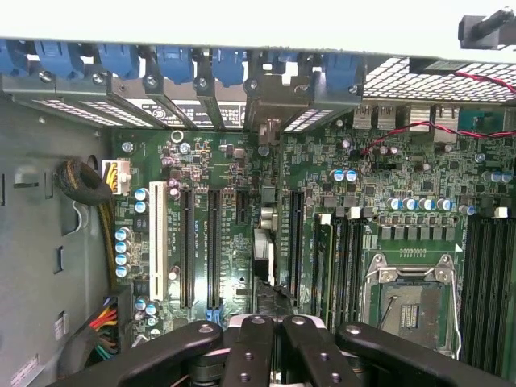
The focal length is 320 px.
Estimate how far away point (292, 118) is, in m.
0.164
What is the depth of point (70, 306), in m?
0.191
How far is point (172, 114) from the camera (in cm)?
17.5
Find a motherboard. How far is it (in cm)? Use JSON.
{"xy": [366, 230], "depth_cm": 24.7}
